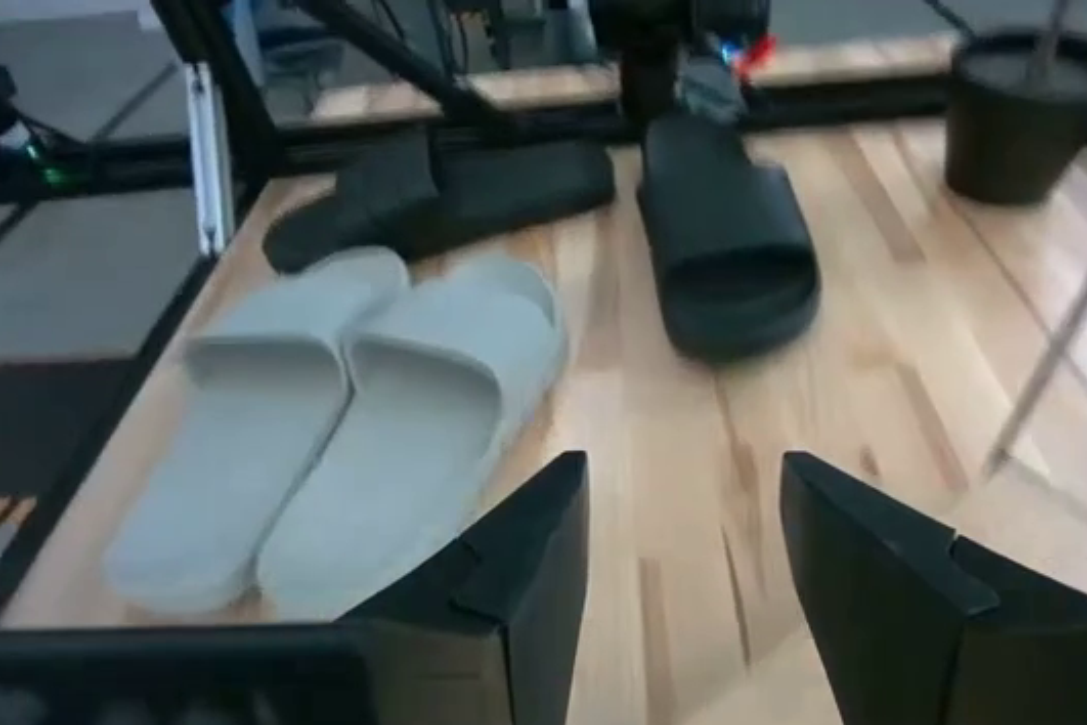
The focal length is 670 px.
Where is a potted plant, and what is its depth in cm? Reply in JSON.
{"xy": [1040, 113], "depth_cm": 43.6}
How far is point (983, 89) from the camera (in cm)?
45.2
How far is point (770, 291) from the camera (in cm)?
42.1
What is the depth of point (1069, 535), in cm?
32.1
